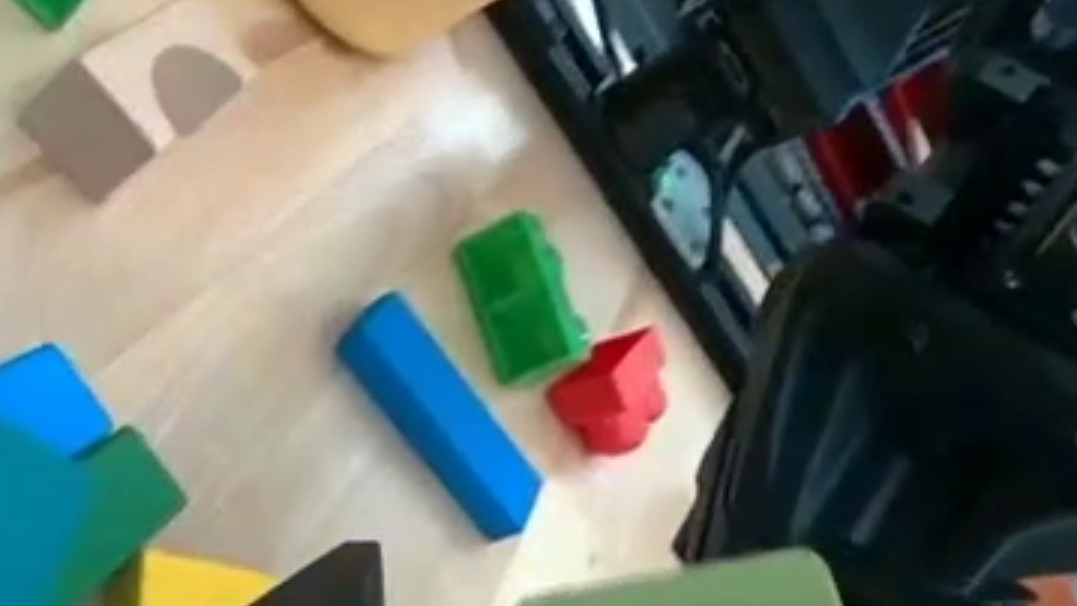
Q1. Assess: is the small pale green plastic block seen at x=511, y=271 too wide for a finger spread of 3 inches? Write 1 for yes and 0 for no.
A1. 0

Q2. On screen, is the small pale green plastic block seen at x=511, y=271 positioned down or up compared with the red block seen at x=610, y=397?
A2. up

